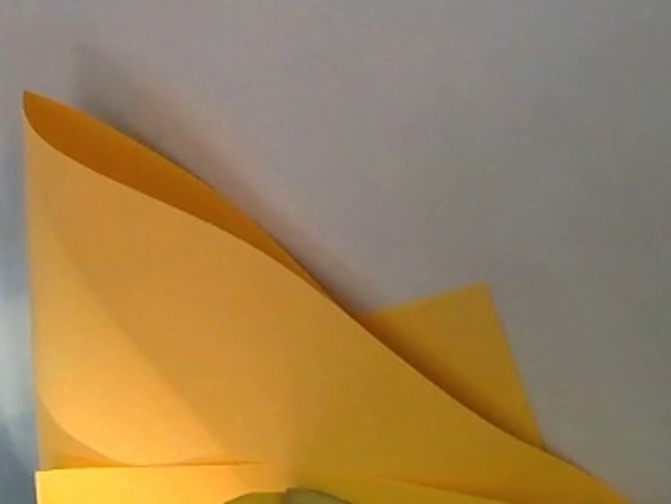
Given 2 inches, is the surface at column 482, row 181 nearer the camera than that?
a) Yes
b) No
b)
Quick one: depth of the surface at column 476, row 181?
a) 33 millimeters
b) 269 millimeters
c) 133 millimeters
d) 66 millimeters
d)
